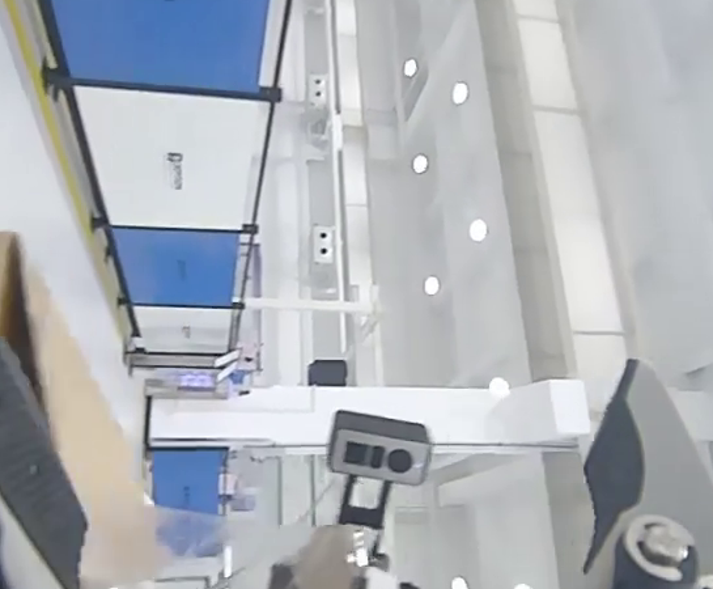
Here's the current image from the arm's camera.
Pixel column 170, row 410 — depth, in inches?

243 in

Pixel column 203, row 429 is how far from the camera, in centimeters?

614 cm

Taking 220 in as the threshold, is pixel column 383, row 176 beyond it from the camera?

yes

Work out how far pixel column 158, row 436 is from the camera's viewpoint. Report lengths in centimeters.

616 cm

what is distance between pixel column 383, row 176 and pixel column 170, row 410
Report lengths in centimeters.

360 cm

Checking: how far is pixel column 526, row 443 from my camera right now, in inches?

204 in

